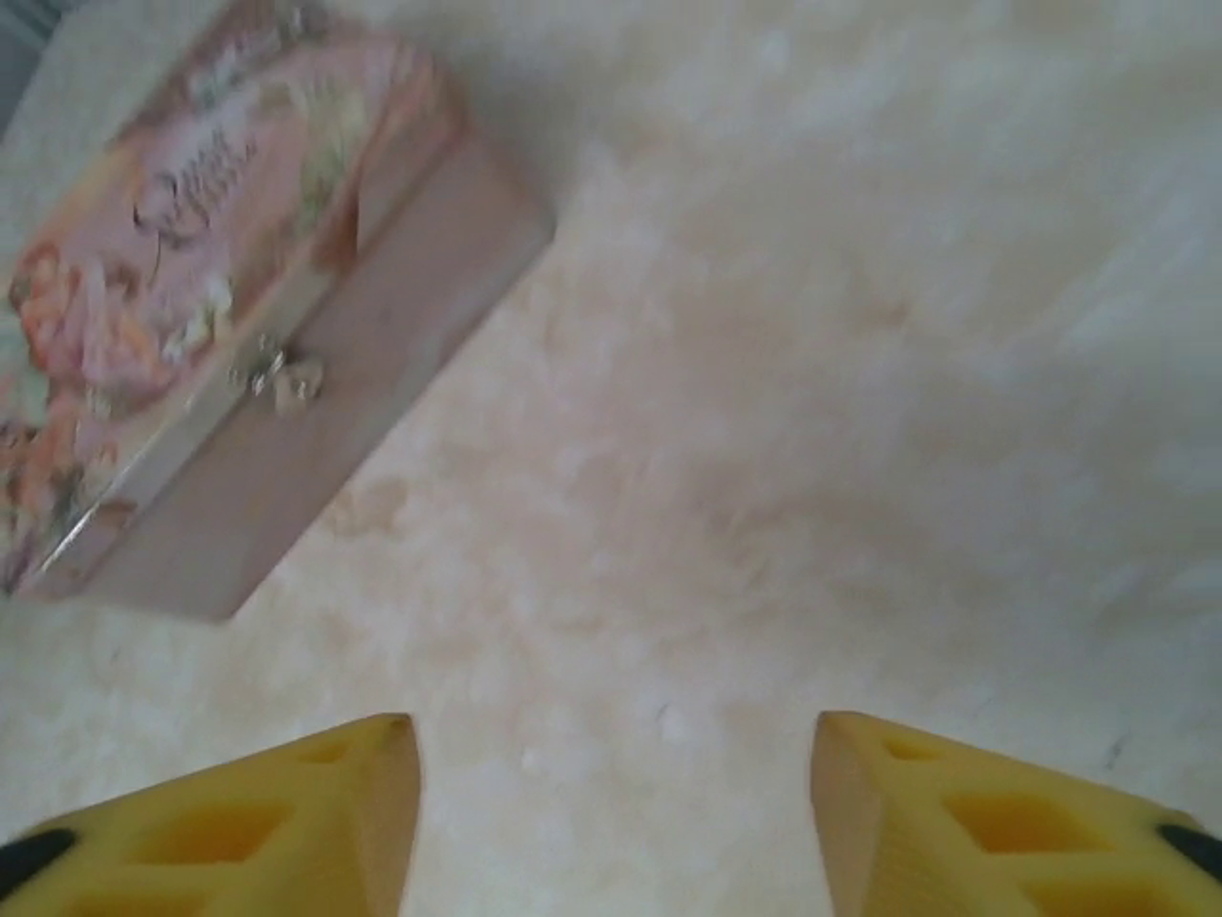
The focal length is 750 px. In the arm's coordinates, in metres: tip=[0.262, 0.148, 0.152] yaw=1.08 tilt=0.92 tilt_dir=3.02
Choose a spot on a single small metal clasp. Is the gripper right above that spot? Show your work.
Single small metal clasp: at (277, 373)
Where the gripper would land: (827, 762)
Error right in the image: about -0.168 m
Error up in the image: about 0.131 m
Image right, in the arm's axes = (cos(yaw), sin(yaw)) = (cos(1.08), sin(1.08)) = (0.471, 0.882)
Image up, in the arm's axes = (-sin(yaw), cos(yaw)) = (-0.882, 0.471)
Move = error right * image right + error up * image up = -0.168 * (0.471, 0.882) + 0.131 * (-0.882, 0.471) = (-0.195, -0.086) m
Target = tip + move = (0.262, 0.148) + (-0.195, -0.086) = (0.067, 0.062) m
Distance to move = sqrt((-0.195)^2 + (-0.086)^2) = 0.213 m
Lined up (within 0.02 m)? 0.213 >= 0.02, so no
